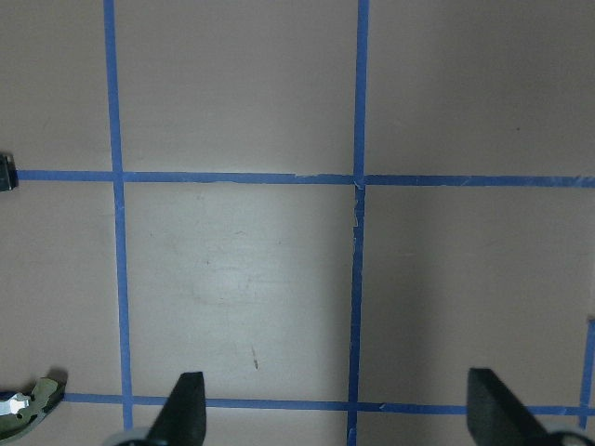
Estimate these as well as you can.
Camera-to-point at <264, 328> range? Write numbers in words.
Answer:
forty-five centimetres
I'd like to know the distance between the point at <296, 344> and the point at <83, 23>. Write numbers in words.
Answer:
thirty-eight centimetres
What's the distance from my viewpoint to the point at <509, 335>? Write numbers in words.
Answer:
forty-four centimetres
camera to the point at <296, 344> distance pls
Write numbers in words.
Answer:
forty-five centimetres
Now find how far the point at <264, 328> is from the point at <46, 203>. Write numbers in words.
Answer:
twenty-six centimetres
